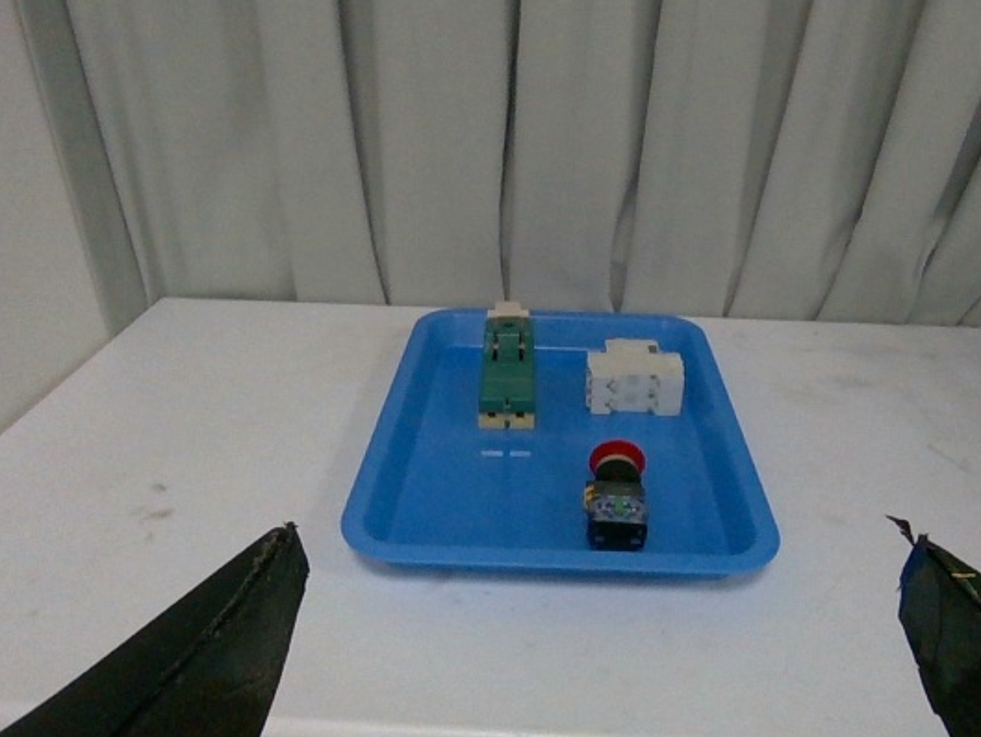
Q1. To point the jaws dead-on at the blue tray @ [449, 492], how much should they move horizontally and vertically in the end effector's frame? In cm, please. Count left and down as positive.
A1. (6.1, 25.5)

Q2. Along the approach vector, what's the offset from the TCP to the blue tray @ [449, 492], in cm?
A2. 32.6

